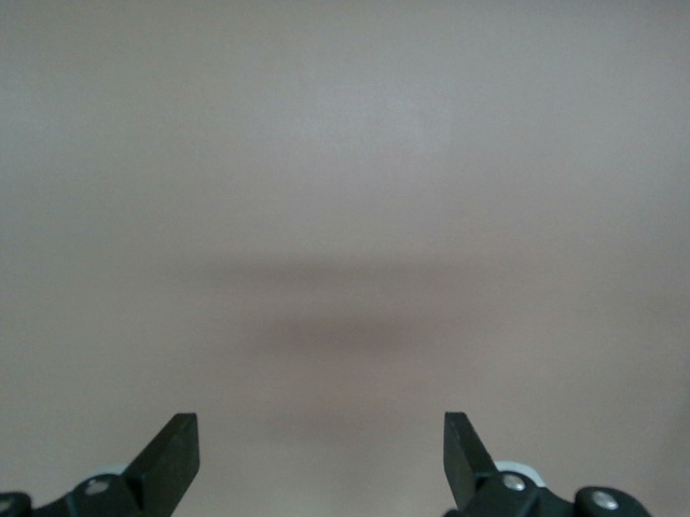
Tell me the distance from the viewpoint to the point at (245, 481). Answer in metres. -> ~0.638 m
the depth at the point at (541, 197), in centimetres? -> ~54.7 cm
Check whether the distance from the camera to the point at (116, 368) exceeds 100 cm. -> no
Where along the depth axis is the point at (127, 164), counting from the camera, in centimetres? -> ~54.2 cm
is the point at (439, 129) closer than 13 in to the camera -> no
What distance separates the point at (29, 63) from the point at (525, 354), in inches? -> ~29.8 in
